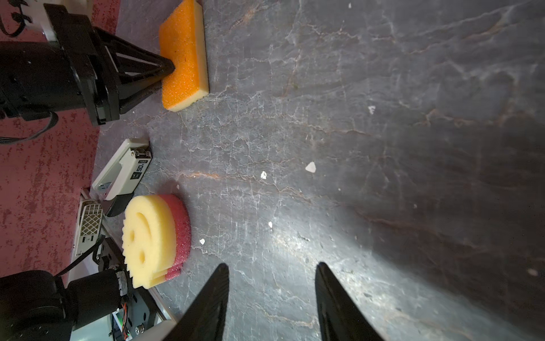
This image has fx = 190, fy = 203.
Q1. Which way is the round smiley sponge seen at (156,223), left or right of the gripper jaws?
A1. My answer: left.

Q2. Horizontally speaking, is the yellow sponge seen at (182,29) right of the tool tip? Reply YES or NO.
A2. NO.

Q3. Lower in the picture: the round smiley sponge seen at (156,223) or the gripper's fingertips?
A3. The gripper's fingertips are lower in the picture.

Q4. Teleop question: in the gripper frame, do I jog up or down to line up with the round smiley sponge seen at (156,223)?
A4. Shift down.

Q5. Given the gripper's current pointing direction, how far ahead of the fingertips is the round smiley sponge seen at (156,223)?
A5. 0.106 meters.

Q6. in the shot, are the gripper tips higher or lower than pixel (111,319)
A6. The gripper tips are higher in the shot.

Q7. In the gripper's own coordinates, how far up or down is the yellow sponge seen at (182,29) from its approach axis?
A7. Move the gripper 0.125 meters up.

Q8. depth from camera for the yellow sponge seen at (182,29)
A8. Approximately 0.240 meters.

